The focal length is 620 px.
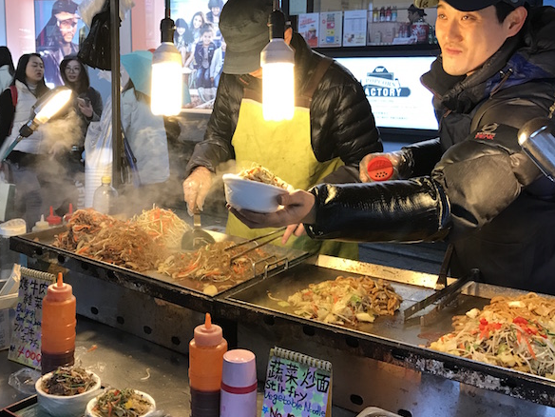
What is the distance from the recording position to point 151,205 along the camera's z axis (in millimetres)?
4346

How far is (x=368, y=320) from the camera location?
2.29 m

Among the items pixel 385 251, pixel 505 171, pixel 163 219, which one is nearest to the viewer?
pixel 505 171

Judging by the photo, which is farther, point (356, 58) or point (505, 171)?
point (356, 58)

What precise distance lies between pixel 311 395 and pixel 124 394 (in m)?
0.61

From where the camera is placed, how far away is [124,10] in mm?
5491

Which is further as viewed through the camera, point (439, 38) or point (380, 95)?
point (380, 95)

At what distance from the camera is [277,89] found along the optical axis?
93.9 inches

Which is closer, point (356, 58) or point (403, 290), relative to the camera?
point (403, 290)

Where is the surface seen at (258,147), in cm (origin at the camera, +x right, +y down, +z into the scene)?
(-11, -37, 375)

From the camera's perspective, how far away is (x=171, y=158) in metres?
8.76

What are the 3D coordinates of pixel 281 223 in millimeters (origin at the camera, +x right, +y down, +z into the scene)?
(13, 49, 2104)

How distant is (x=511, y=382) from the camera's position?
5.65 feet

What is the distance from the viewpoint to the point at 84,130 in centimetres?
780

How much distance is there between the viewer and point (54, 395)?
1.89m

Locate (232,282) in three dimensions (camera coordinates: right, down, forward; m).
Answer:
(-0.19, 0.30, 2.55)

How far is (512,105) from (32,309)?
6.30 feet

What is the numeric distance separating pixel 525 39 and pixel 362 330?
1.33 metres

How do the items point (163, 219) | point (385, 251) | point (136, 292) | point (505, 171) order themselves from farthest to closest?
point (385, 251), point (163, 219), point (136, 292), point (505, 171)

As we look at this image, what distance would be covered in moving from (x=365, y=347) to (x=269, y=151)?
6.38 ft

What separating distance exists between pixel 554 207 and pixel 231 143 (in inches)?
77.7

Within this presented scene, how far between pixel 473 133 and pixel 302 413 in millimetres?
1207

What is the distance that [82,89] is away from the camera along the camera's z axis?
7.41 meters
